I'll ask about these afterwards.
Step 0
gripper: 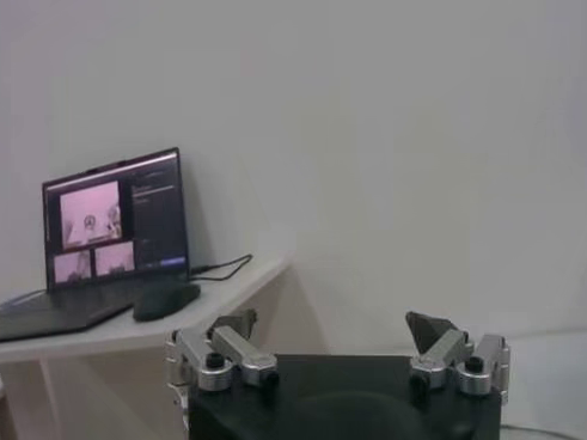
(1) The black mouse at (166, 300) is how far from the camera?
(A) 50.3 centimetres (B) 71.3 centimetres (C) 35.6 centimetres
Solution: (A) 50.3 centimetres
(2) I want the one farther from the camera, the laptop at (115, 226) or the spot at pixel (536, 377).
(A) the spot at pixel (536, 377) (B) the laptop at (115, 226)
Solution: (B) the laptop at (115, 226)
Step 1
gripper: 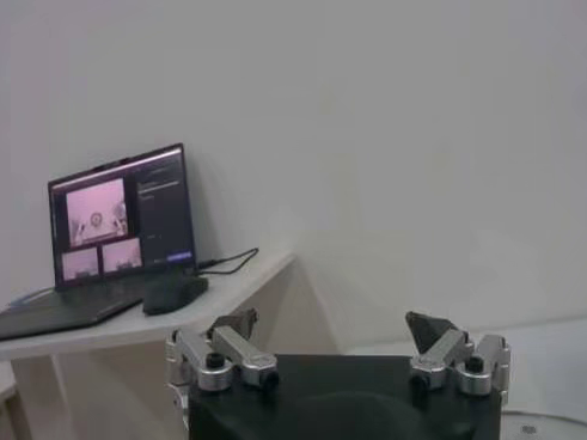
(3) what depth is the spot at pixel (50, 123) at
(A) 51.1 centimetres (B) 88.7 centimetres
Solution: (B) 88.7 centimetres
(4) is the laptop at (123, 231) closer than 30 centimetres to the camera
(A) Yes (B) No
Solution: (B) No
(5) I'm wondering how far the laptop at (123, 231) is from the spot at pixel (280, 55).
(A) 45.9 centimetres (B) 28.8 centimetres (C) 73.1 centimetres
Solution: (A) 45.9 centimetres
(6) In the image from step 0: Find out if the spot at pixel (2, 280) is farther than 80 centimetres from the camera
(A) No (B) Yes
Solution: (B) Yes
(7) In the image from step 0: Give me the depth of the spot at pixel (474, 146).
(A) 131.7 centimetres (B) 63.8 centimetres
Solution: (B) 63.8 centimetres
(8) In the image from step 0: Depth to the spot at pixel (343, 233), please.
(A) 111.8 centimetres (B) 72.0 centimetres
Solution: (B) 72.0 centimetres
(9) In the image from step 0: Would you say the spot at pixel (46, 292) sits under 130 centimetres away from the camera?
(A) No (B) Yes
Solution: (B) Yes
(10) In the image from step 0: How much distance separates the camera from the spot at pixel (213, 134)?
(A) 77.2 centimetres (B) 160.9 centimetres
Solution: (A) 77.2 centimetres
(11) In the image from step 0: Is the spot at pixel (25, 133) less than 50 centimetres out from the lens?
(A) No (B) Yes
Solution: (A) No
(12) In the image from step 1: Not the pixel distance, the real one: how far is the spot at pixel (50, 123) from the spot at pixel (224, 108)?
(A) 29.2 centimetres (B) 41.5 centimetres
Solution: (B) 41.5 centimetres
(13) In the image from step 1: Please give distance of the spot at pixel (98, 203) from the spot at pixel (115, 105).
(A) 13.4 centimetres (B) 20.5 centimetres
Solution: (B) 20.5 centimetres
